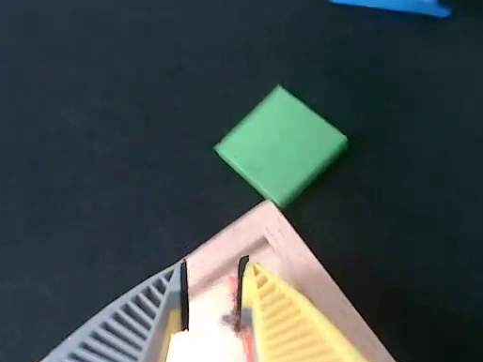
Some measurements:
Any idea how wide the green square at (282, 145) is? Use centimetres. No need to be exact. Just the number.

4

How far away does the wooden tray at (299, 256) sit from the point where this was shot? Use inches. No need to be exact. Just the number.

6

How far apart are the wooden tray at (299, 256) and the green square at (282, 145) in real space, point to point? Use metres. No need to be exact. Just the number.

0.04

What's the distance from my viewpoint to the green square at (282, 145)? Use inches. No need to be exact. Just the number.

6

